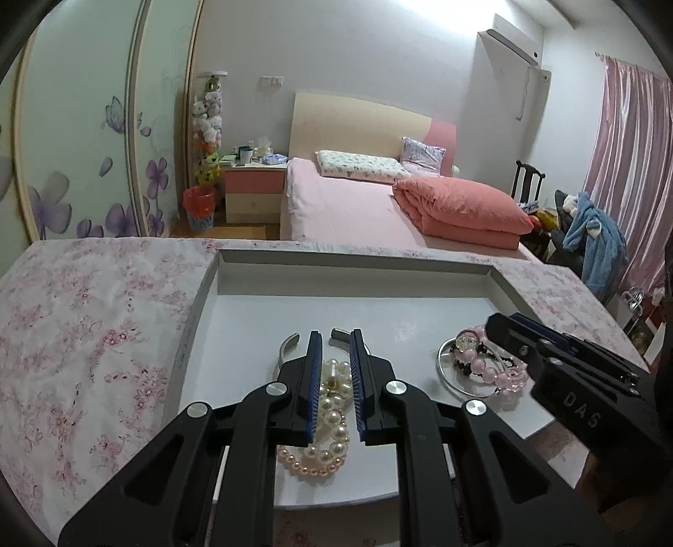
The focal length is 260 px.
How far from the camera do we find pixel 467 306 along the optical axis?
10.56 inches

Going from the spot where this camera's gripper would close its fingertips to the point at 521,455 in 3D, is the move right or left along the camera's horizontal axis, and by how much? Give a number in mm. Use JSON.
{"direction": "right", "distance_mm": 48}

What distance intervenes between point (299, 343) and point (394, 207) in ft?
4.300

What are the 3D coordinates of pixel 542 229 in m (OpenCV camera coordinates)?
(1.814, -0.382, 1.717)

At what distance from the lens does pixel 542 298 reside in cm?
31.4

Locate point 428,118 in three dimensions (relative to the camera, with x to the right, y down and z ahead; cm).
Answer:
(81.1, -135.6, 187.6)

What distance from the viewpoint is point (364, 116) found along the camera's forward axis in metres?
1.803

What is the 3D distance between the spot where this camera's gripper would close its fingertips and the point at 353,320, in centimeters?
9.8

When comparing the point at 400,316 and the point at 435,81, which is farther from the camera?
the point at 435,81

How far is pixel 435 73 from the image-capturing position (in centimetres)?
167.1

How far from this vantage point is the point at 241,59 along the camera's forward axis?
1391 millimetres

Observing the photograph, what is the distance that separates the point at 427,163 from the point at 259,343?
2203 millimetres

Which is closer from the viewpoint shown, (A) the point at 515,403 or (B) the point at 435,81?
(A) the point at 515,403

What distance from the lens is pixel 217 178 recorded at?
172.6 centimetres

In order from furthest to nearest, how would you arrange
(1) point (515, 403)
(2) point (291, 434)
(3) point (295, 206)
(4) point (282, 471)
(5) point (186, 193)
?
(5) point (186, 193), (3) point (295, 206), (1) point (515, 403), (4) point (282, 471), (2) point (291, 434)

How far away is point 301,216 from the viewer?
1119 millimetres

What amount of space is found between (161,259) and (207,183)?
1790mm

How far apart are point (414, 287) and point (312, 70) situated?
6.795ft

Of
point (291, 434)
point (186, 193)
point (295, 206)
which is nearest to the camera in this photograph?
point (291, 434)

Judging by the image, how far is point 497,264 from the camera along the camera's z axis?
376 millimetres

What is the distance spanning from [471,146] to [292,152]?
175.3cm

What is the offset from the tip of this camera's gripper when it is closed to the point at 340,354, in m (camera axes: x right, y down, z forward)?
(0.004, 0.027, 0.064)

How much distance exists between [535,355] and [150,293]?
303 mm

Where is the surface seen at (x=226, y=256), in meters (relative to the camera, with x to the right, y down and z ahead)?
(-0.103, -0.016, 0.230)

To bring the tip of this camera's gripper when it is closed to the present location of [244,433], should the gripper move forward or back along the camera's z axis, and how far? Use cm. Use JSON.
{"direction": "back", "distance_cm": 7.7}

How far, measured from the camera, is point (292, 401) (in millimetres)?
72

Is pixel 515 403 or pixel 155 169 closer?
pixel 515 403
